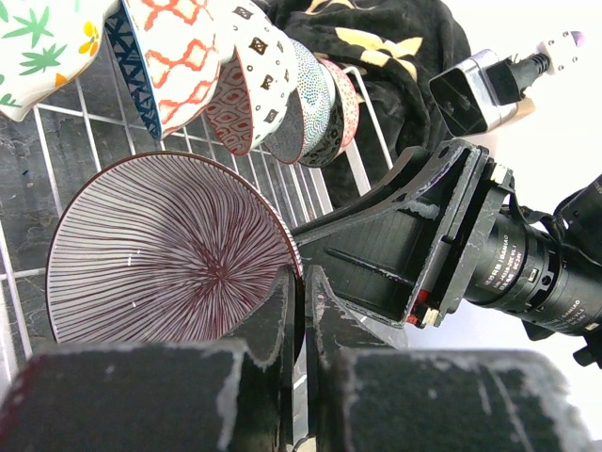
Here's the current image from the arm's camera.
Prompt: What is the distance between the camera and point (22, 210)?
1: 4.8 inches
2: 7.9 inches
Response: 2

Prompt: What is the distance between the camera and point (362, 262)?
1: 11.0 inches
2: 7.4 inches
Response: 2

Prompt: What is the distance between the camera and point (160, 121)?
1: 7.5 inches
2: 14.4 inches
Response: 1

